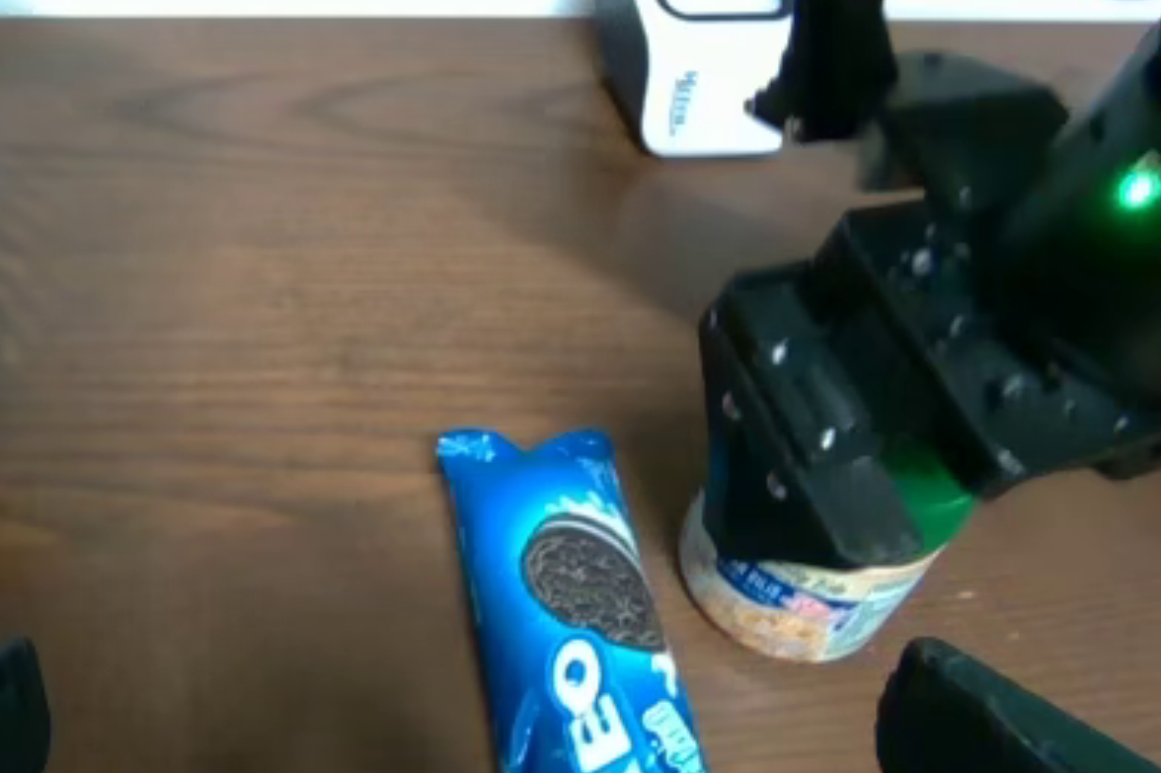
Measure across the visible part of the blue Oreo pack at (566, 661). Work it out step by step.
Actual size ≈ 5.0 cm
Edges: (487, 682), (662, 638)
Apparent size = √((662 - 487)² + (682 - 638)²) = 180 px
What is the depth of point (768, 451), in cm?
20.2
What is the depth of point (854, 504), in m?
0.194
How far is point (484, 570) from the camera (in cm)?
28.4
